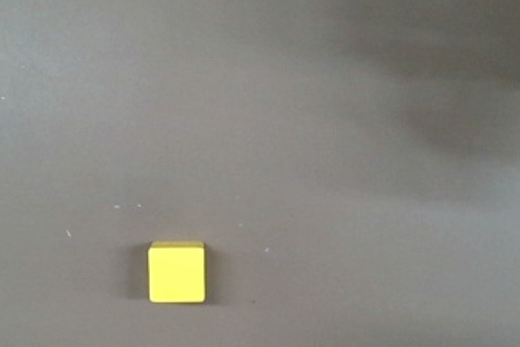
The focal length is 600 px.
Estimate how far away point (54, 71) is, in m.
0.566
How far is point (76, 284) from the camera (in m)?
0.586
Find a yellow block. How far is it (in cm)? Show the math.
Position in the image: (178, 275)
Edges: (176, 242), (176, 301)
Apparent size = 301 - 242 = 59 px
Physical size ≈ 5.3 cm
Distance = focal length × physical size / apparent size = 600 × 5.3 / 59 = 53.9 cm
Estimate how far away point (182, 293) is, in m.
0.538
